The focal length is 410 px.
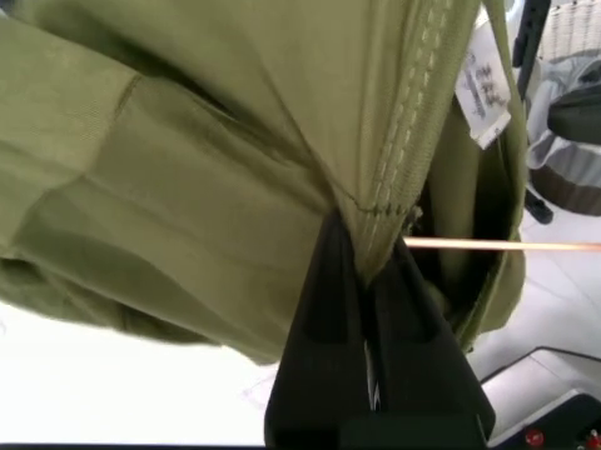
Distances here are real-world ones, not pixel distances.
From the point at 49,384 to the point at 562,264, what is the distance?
63.90 inches

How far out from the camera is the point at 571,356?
0.75 m

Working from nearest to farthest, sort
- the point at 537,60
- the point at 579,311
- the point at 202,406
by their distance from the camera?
the point at 537,60 < the point at 579,311 < the point at 202,406

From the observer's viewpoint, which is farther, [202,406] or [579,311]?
[202,406]

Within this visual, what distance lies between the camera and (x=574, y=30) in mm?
907

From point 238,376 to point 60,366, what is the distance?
652 millimetres

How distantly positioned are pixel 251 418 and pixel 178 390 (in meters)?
0.25

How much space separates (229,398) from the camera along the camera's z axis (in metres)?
1.17

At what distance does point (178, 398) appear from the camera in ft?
3.97

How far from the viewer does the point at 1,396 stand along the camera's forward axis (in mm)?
1390

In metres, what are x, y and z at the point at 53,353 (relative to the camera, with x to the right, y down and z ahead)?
(-0.846, 0.441, 1.411)

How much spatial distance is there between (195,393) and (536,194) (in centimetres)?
115.9

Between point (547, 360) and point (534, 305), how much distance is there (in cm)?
31.1

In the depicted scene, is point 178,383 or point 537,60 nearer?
point 537,60

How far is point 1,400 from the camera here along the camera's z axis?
1.38 meters

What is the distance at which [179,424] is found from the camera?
1173mm

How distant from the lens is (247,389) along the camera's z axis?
1.16 meters

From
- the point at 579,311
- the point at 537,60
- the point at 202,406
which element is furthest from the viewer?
the point at 202,406

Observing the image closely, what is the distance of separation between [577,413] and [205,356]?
956mm

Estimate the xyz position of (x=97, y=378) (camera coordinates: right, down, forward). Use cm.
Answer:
(-65.2, 49.3, 131.8)

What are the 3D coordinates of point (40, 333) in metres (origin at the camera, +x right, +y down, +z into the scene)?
(-0.921, 0.385, 1.464)

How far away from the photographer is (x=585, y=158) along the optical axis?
0.88 metres

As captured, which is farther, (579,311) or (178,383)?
(178,383)
